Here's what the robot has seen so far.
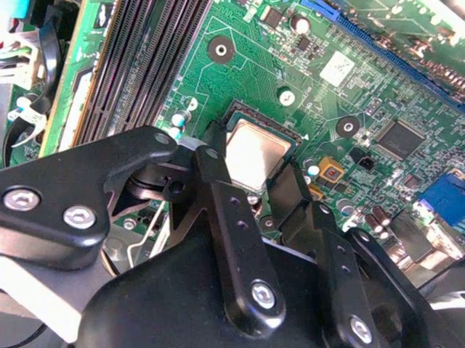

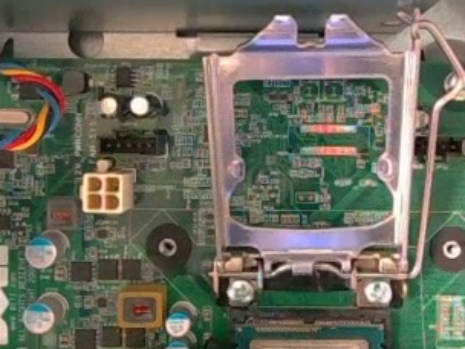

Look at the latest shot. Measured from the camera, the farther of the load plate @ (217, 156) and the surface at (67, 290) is the surface at (67, 290).
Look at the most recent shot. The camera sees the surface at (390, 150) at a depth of 0.147 m.
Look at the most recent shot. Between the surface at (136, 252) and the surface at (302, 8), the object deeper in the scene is the surface at (136, 252).
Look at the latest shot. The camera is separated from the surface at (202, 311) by 0.164 m.
